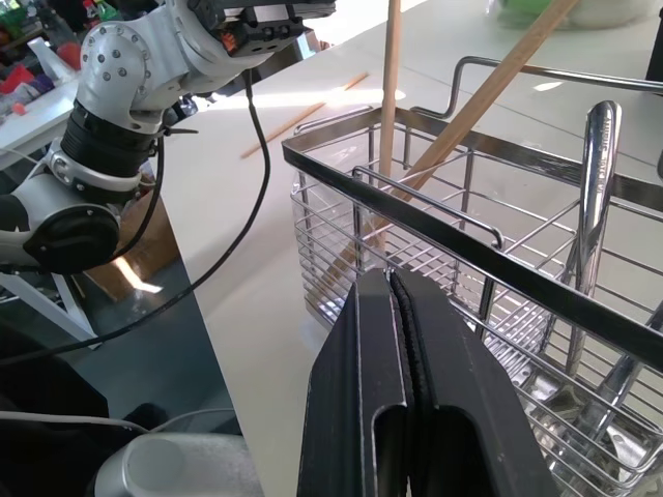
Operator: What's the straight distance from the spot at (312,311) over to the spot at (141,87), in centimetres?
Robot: About 20.1 centimetres.
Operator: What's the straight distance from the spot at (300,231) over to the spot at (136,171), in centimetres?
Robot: About 15.4 centimetres.
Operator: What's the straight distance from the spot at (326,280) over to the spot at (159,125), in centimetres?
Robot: About 17.2 centimetres.
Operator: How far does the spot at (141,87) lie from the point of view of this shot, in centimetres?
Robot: About 26.7 centimetres.
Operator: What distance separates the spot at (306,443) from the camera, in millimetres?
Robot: About 61 millimetres.
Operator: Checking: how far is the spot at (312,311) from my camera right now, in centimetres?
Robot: About 32.7 centimetres.
